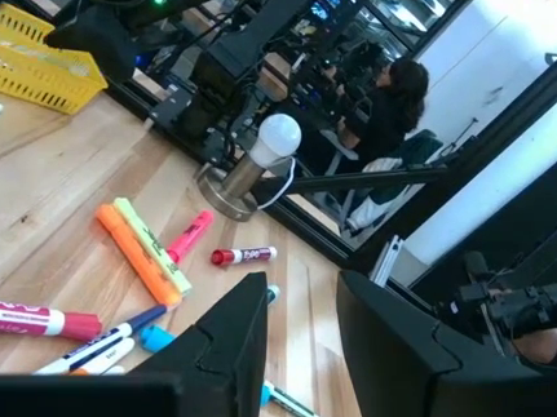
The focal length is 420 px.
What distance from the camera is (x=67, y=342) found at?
0.281m

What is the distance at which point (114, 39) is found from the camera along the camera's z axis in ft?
1.255

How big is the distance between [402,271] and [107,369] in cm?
348.6

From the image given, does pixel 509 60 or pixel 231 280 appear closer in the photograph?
pixel 231 280

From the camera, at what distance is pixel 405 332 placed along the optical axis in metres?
0.072

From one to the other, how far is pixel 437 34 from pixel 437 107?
2.024 ft

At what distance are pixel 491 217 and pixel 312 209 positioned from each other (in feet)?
8.983

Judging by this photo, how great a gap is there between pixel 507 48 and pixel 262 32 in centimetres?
378.4

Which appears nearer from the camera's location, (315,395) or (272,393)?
(272,393)

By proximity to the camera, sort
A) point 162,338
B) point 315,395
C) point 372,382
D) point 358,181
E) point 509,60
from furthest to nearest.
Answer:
point 509,60
point 358,181
point 315,395
point 162,338
point 372,382

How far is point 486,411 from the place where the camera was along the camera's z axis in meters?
0.047

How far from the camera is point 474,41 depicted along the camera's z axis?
3646mm

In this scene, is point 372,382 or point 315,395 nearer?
point 372,382

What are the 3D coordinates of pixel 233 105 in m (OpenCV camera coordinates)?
(-0.066, -0.150, 0.611)

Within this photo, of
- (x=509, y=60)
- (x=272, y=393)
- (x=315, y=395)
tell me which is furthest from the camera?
(x=509, y=60)

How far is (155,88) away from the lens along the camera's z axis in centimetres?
73.5

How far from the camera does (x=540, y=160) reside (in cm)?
339.8

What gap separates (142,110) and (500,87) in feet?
12.570

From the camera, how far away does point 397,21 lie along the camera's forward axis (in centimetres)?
365.8

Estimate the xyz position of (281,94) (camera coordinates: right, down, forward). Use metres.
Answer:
(0.010, -0.506, 1.880)

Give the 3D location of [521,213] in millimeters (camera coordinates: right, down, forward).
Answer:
(1622, 36, 2822)

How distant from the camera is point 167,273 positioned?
382 mm

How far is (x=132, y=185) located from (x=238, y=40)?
0.259m
